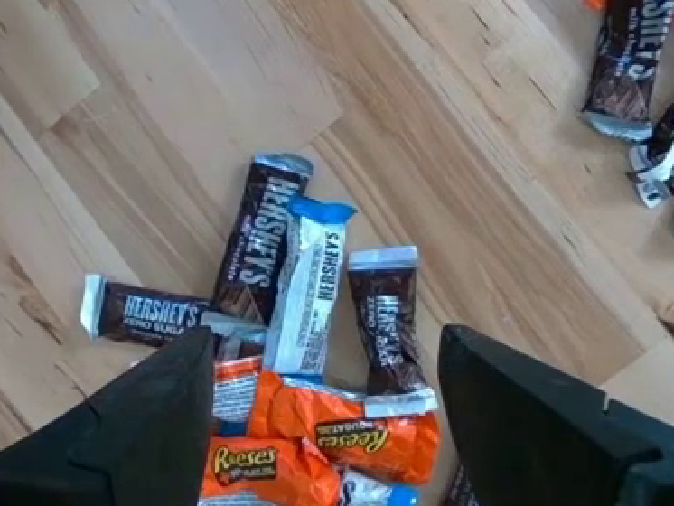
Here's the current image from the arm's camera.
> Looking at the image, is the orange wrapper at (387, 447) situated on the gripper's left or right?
right
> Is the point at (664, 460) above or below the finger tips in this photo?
below
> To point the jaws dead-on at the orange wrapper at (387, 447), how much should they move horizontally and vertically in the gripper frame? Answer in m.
right 0.037 m and down 0.116 m
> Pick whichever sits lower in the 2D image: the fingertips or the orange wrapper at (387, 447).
the orange wrapper at (387, 447)
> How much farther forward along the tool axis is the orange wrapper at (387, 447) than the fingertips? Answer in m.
0.117 m
